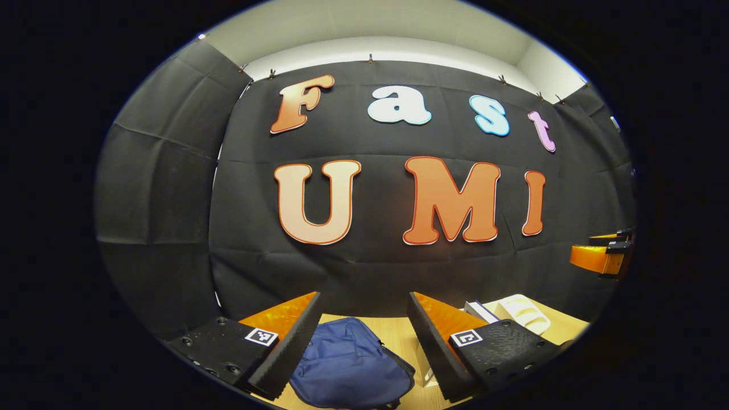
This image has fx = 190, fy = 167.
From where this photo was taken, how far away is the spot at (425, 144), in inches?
The spot at (425, 144) sits 21.8 in from the camera.
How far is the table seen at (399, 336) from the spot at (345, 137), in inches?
Measured point to point, the table seen at (399, 336) and the spot at (345, 137) are 32.2 in apart.
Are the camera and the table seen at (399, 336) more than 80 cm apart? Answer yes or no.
No.
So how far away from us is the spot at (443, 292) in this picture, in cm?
The spot at (443, 292) lies at roughly 58.1 cm from the camera.
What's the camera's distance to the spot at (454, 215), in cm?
The camera sees the spot at (454, 215) at a depth of 53.8 cm.
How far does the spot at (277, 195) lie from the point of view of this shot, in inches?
In camera coordinates, the spot at (277, 195) has a depth of 24.0 in.
